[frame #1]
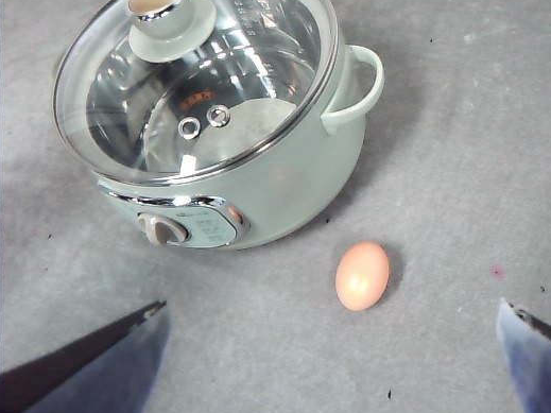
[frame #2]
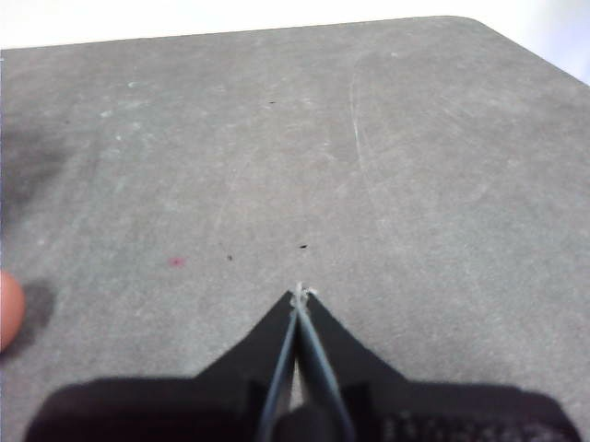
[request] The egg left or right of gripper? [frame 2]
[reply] left
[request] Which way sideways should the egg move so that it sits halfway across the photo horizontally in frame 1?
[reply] left
